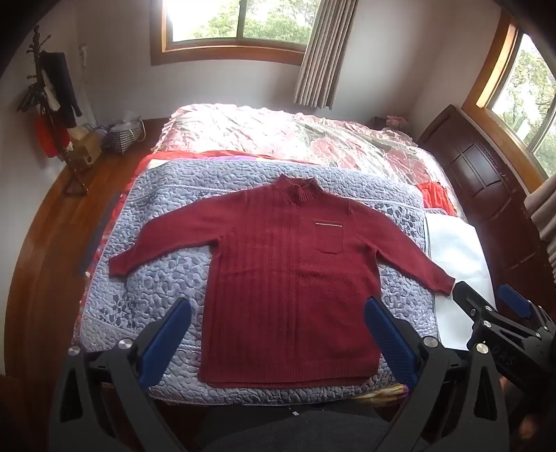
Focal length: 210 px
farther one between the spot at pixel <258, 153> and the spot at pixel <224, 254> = spot at pixel <258, 153>
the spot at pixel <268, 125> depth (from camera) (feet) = 4.3
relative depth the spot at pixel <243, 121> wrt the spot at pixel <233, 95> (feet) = -1.4
